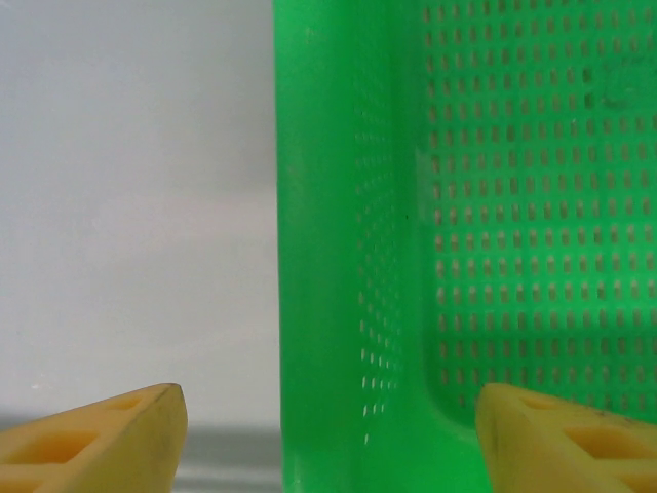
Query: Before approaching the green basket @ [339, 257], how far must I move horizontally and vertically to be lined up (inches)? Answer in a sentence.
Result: Along its own axes, the gripper should go toward the green basket @ [339, 257] by 0.1 in right and 1.2 in up.
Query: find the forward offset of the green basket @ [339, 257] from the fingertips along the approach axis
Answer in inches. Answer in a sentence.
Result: Measured along the approach axis, the fingertips are short of the green basket @ [339, 257] by 0.5 in.
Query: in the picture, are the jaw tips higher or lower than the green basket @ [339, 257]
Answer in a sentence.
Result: The jaw tips are lower in the picture.
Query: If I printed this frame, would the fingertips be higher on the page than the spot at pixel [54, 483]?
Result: Yes.
